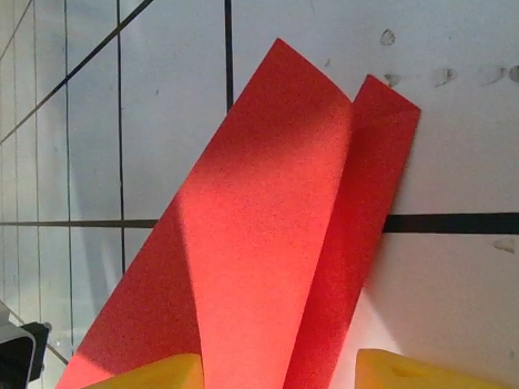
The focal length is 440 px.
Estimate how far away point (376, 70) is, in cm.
9.9
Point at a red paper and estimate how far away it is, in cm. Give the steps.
Location: (224, 275)
Opposite edges: (166, 210), (352, 312)
Apparent size = √((352 - 166)² + (312 - 210)²) = 212 px
Actual size ≈ 4.7 cm
Distance = focal length · actual size / apparent size = 440 · 4.7 / 212 = 9.8 cm
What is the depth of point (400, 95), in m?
0.094
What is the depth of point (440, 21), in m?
0.087
